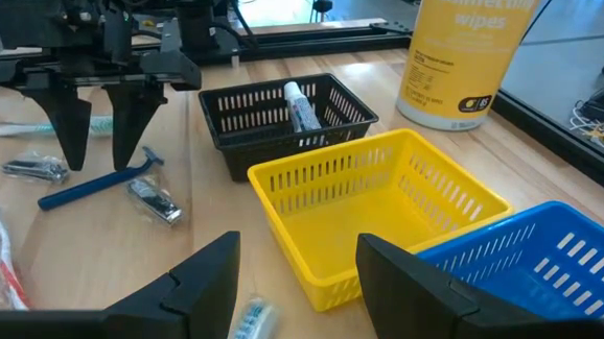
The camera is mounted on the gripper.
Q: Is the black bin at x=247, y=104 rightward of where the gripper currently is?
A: No
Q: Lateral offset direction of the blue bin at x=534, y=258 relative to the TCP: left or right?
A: Right
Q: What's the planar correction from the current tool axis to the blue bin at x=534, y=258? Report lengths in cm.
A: Right 17.7 cm and down 7.7 cm
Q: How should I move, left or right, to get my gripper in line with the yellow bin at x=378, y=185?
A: Right
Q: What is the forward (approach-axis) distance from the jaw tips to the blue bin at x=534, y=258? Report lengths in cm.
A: ~11.2 cm
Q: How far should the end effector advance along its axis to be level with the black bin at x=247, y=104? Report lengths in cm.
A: ~28.3 cm
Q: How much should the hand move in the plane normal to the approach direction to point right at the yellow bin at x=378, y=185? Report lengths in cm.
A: Right 8.7 cm and down 5.4 cm
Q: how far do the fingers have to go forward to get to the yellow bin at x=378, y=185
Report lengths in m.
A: ~0.201 m
